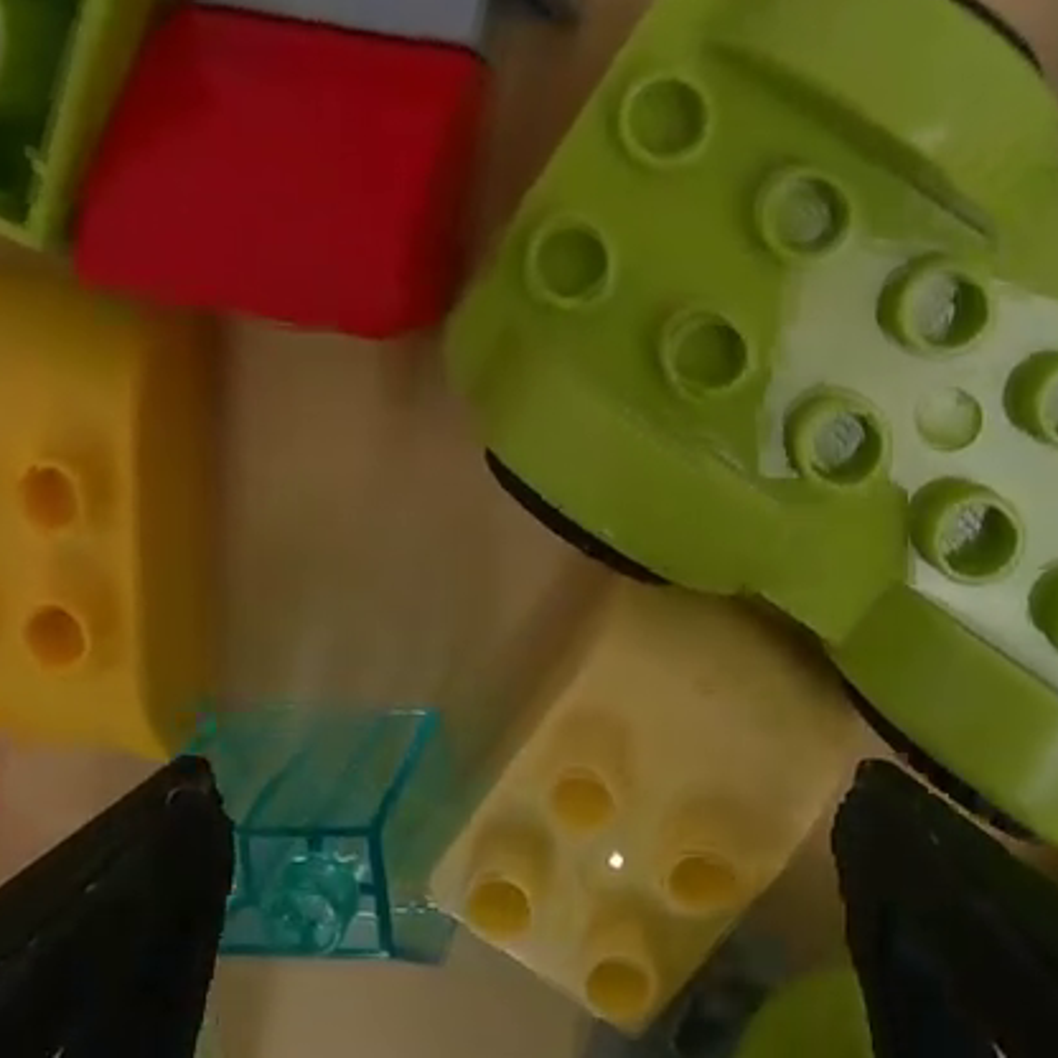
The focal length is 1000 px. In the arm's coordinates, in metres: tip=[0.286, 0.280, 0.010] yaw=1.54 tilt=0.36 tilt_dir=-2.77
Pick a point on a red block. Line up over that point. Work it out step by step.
Red block: pixel (283, 169)
Spot straight below the gripper: (551, 740)
Gap right in the image ≈ -0.024 m
Gap up in the image ≈ 0.061 m
Image right, in the arm's axes = (cos(yaw), sin(yaw)) = (cos(1.54), sin(1.54)) = (0.031, 1.000)
Image up, in the arm's axes = (-sin(yaw), cos(yaw)) = (-1.000, 0.031)
Move = gap right × image right + gap up × image up = -0.024 × (0.031, 1.000) + 0.061 × (-1.000, 0.031) = (-0.062, -0.022) m
Goal = tip + move = (0.286, 0.280) + (-0.062, -0.022) = (0.224, 0.258) m
Distance to move = √((-0.062)² + (-0.022)²) = 0.066 m
Lined up before moving (within 0.02 m)? 0.066 ≥ 0.02, so no
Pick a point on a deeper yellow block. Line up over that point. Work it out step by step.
Deeper yellow block: pixel (34, 512)
Spot straight below the gripper: (551, 740)
Gap right in the image ≈ -0.059 m
Gap up in the image ≈ 0.026 m
Image right, in the arm's axes = (cos(yaw), sin(yaw)) = (cos(1.54), sin(1.54)) = (0.031, 1.000)
Image up, in the arm's axes = (-sin(yaw), cos(yaw)) = (-1.000, 0.031)
Move = gap right × image right + gap up × image up = -0.059 × (0.031, 1.000) + 0.026 × (-1.000, 0.031) = (-0.028, -0.058) m
Goal = tip + move = (0.286, 0.280) + (-0.028, -0.058) = (0.258, 0.222) m
Distance to move = √((-0.028)² + (-0.058)²) = 0.064 m
Lined up before moving (within 0.02 m)? 0.064 ≥ 0.02, so no
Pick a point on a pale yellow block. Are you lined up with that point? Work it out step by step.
Pale yellow block: pixel (604, 815)
Spot straight below the gripper: (551, 740)
Gap right in the image ≈ 0.006 m
Gap up in the image ≈ -0.009 m
Image right, in the arm's axes = (cos(yaw), sin(yaw)) = (cos(1.54), sin(1.54)) = (0.031, 1.000)
Image up, in the arm's axes = (-sin(yaw), cos(yaw)) = (-1.000, 0.031)
Move = gap right × image right + gap up × image up = 0.006 × (0.031, 1.000) + (-0.009) × (-1.000, 0.031) = (0.009, 0.006) m
Goal = tip + move = (0.286, 0.280) + (0.009, 0.006) = (0.295, 0.286) m
Distance to move = √(0.009² + 0.006²) = 0.011 m
Lined up (within 0.02 m)? 0.011 < 0.02, so yes
